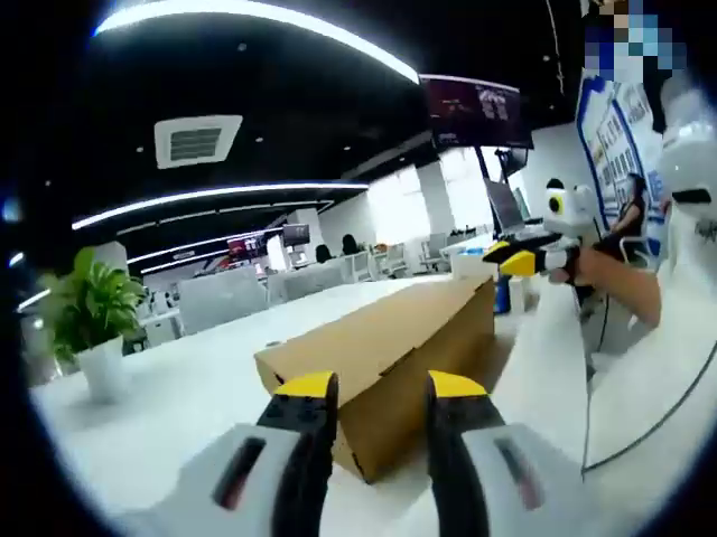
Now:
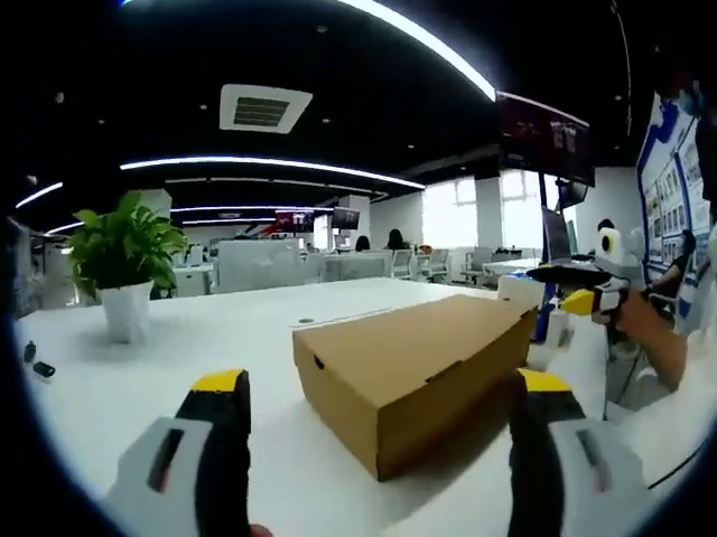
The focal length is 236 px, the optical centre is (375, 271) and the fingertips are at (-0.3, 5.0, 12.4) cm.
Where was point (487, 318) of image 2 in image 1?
[441, 300]
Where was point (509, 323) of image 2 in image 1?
[463, 301]
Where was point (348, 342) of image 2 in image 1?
[307, 353]
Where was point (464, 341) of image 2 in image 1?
[418, 327]
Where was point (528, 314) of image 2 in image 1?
[482, 288]
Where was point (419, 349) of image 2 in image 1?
[373, 344]
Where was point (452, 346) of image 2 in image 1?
[407, 334]
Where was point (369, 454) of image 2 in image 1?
[347, 457]
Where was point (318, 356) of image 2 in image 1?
[277, 372]
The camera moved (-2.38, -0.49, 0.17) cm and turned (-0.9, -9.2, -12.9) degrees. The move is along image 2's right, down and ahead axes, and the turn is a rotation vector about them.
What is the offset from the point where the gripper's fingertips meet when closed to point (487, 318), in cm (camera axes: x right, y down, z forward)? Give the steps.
In image 1: (441, 300)
Lens distortion: too large to triangulate
Depth ~ 25.3 cm
Right of the camera ~ 13.3 cm
Down from the camera ~ 5.5 cm
From the fingertips = (right, down, depth) - fingertips = (13.3, 5.5, 25.3) - (-0.3, 5.0, 12.4) = (13.6, 0.5, 12.9) cm
Between the fingers? no
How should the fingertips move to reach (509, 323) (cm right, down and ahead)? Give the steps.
In image 1: (463, 301)
Lens distortion: too large to triangulate
Depth ~ 22.8 cm
Right of the camera ~ 14.9 cm
Down from the camera ~ 5.8 cm
From the fingertips = (right, down, depth) - fingertips = (14.9, 5.8, 22.8) - (-0.3, 5.0, 12.4) = (15.2, 0.8, 10.4) cm
Between the fingers? no
